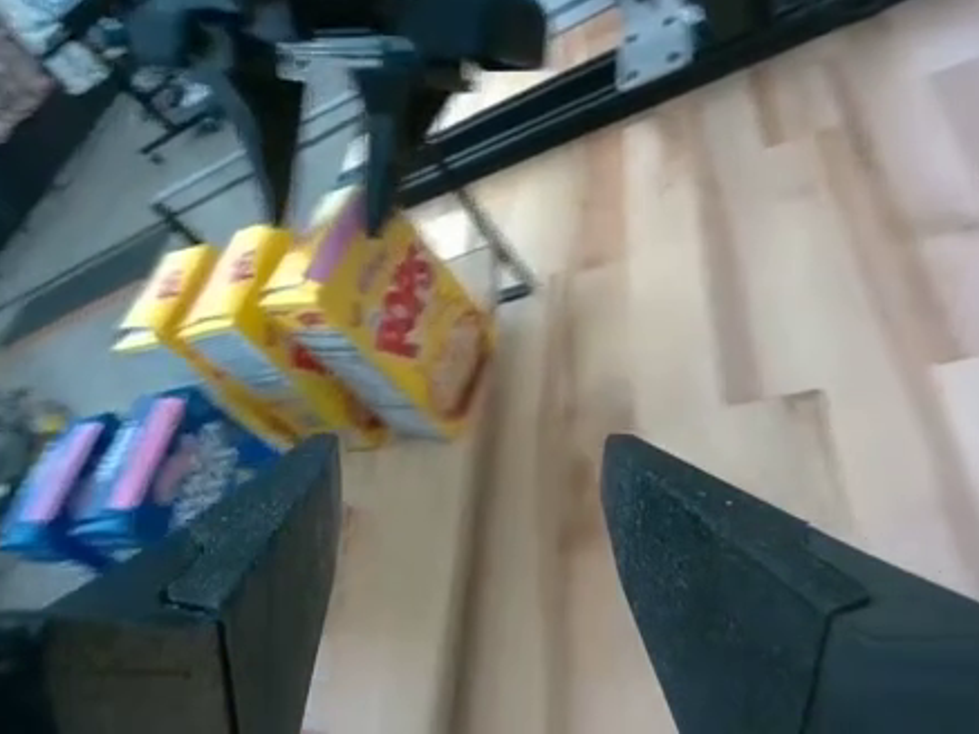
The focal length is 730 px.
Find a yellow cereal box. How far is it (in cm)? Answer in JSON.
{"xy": [155, 318], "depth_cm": 39.1}
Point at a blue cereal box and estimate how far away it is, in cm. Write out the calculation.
Pixel: (184, 453)
Edge pixels: (117, 548), (221, 410)
Size in the image = sqrt((221 - 117)^2 + (548 - 410)^2) = 173 px
Actual size ≈ 7.3 cm
Distance from the camera = focal length * actual size / size in the image = 730 * 7.3 / 173 = 30.8 cm
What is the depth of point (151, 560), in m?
0.067
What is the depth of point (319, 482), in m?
0.088
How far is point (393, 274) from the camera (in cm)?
35.4
